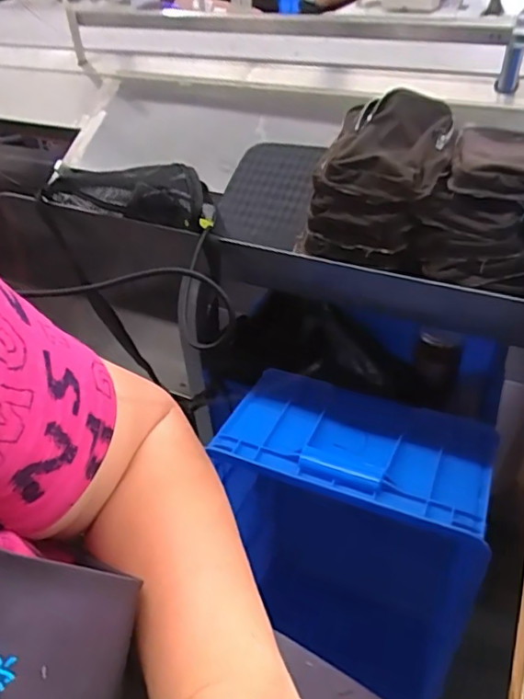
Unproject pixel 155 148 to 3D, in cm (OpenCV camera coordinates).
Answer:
(-20.2, -38.2, 104.9)

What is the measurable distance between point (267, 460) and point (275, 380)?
160 millimetres

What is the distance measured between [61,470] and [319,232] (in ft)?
1.403

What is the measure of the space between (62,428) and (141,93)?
988mm

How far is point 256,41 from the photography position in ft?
3.395

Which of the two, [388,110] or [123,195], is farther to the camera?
[123,195]

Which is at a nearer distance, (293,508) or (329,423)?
(293,508)

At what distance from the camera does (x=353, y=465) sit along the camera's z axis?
0.669 metres

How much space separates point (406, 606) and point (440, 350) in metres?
0.470

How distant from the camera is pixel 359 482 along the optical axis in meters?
0.655

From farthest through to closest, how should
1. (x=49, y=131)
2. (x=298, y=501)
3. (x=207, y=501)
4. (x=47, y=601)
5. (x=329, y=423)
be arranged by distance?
(x=49, y=131)
(x=329, y=423)
(x=298, y=501)
(x=207, y=501)
(x=47, y=601)

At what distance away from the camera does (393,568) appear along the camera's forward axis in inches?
25.72

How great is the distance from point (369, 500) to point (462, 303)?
24.5 centimetres

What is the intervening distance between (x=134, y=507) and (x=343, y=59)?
0.928 m

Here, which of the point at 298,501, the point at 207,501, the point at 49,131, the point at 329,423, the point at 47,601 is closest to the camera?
the point at 47,601

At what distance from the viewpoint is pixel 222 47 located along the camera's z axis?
3.439ft

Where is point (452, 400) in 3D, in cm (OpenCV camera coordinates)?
(33.4, 8.9, 96.8)

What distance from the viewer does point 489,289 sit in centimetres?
54.8

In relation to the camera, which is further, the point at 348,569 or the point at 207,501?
the point at 348,569

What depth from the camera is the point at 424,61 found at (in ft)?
2.920

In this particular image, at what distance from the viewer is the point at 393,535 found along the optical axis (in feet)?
2.095

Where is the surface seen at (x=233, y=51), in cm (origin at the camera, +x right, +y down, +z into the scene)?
(-5.5, -56.4, 104.7)

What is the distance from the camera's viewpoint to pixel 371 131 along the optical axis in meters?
0.614
